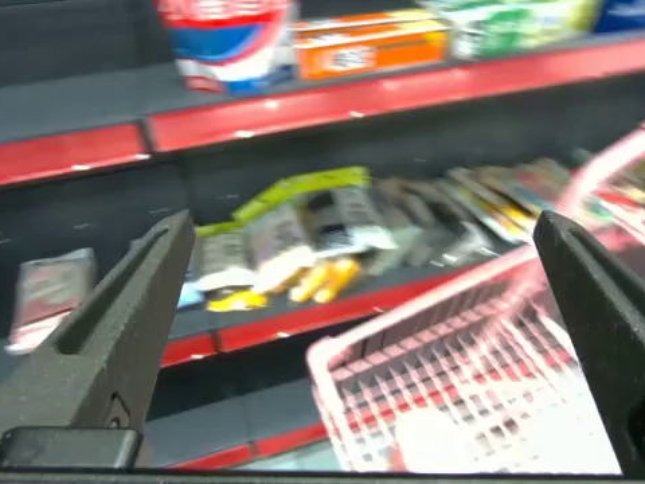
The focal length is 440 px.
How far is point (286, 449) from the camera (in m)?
1.083
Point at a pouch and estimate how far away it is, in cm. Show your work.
Pixel: (230, 41)
Edges: (174, 47), (292, 47)
Apparent size = 292 − 174 = 118 px
Real size ≈ 13.4 cm
Distance = focal length × real size / apparent size = 440 × 13.4 / 118 = 50.0 cm
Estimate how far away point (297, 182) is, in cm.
93.5
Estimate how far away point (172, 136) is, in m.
0.509
